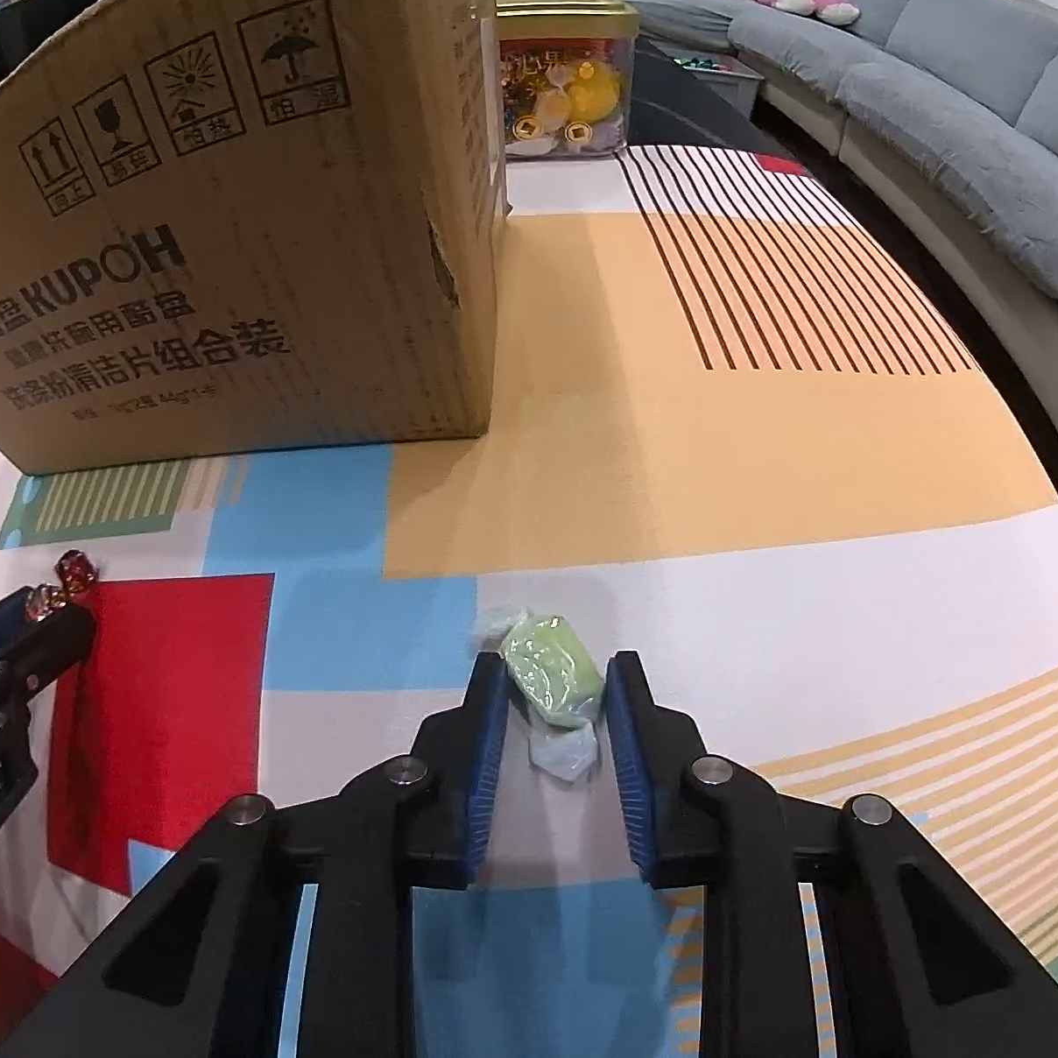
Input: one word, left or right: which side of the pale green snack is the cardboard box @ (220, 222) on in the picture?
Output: Left.
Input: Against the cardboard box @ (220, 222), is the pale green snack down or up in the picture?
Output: Down.
